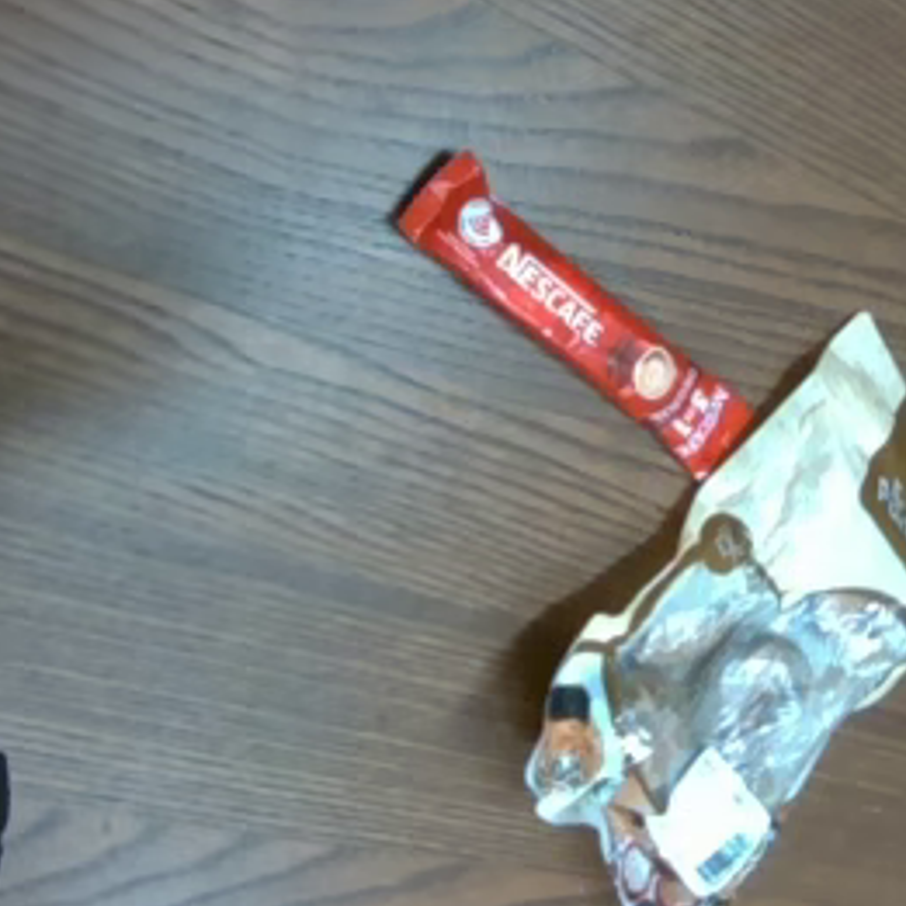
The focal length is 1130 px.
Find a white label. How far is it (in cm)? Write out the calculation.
Position in the image: (713, 824)
Edge pixels: (668, 860), (747, 792)
Size in pixels = √((747 - 668)² + (860 - 792)²) = 104 px
Real size ≈ 3.8 cm
Distance from the camera = focal length × real size / size in pixels = 1130 × 3.8 / 104 = 41.3 cm
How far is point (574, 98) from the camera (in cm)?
38.7
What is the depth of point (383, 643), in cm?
38.3
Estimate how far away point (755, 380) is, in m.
0.435
